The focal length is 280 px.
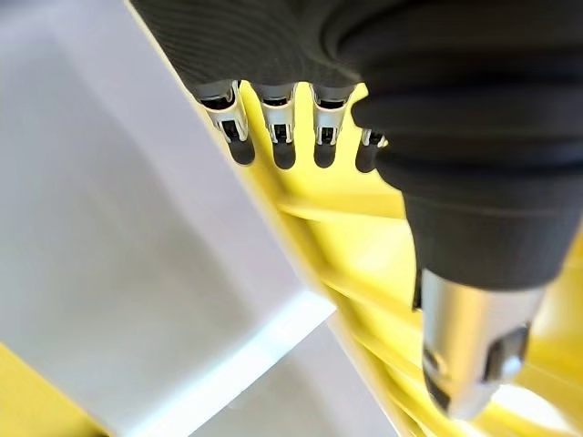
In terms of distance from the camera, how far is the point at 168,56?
82 millimetres

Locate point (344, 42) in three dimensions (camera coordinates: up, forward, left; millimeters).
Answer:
(39, 57, -9)

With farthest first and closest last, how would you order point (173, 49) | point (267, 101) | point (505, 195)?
1. point (267, 101)
2. point (173, 49)
3. point (505, 195)

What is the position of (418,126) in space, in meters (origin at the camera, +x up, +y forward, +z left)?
(0.021, 0.056, -0.023)

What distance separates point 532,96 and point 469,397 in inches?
2.85

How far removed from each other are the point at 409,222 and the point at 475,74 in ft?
0.114

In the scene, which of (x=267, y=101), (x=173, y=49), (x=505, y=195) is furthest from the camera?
(x=267, y=101)

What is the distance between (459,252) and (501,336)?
0.024 metres

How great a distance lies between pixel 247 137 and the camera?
0.527 ft

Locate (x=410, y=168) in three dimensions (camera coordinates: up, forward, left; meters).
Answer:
(0.014, 0.062, -0.025)

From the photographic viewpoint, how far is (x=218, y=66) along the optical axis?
8.2 centimetres

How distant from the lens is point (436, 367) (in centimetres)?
7.6

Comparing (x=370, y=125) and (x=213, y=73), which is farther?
(x=213, y=73)

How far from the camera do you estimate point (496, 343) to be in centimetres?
6.7

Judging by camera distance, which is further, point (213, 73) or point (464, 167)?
point (213, 73)

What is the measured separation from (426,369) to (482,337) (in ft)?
0.068

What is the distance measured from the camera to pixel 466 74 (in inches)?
1.87

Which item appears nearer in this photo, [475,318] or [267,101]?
[475,318]

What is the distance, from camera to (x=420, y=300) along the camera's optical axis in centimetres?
8.0

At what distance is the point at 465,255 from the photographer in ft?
0.202

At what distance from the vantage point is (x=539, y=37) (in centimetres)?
4.0

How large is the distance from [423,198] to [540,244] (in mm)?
23
